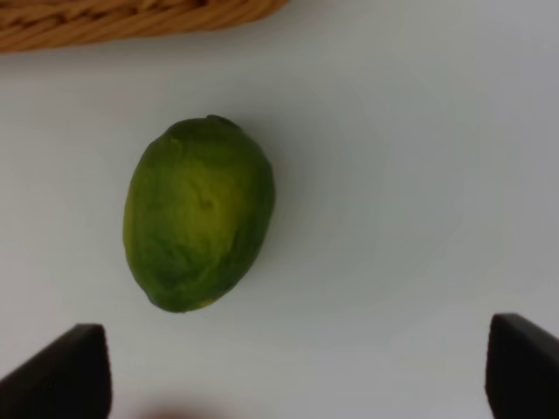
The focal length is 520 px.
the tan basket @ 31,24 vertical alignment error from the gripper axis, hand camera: Up 6.3 centimeters.
